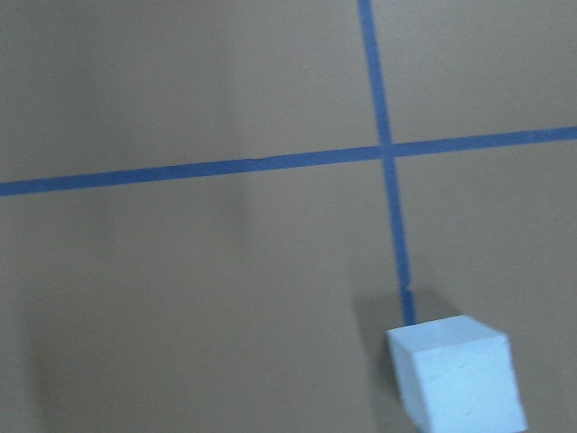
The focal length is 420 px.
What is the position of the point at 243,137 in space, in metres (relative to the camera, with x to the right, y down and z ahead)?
(-0.030, -0.055, 0.283)

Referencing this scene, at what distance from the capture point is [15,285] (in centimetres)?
27.6

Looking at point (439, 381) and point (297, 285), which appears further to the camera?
point (297, 285)

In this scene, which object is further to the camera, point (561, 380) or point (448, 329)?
point (561, 380)

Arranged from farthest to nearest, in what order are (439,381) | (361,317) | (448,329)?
(361,317) > (448,329) > (439,381)

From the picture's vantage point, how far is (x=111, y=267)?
280 millimetres

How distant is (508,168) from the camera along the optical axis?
0.29 m

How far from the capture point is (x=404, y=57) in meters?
0.28

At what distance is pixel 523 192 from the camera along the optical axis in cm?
28.8

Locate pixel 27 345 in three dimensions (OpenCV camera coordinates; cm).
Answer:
(-17.4, 8.5, 27.7)

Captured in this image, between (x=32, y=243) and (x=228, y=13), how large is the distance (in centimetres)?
20.2

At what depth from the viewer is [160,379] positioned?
0.28 metres

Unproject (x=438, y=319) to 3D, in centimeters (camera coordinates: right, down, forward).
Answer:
(10.3, 7.0, 28.7)

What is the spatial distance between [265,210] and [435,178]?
0.12 m

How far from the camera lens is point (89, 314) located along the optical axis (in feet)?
0.92

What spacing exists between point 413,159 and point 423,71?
60 mm

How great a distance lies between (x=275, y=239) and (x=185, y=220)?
0.202 ft

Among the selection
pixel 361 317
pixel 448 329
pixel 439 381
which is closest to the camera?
pixel 439 381

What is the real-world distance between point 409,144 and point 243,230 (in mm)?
127

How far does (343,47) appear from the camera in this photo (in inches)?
11.25

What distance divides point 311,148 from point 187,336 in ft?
0.50

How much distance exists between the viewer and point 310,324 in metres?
0.28
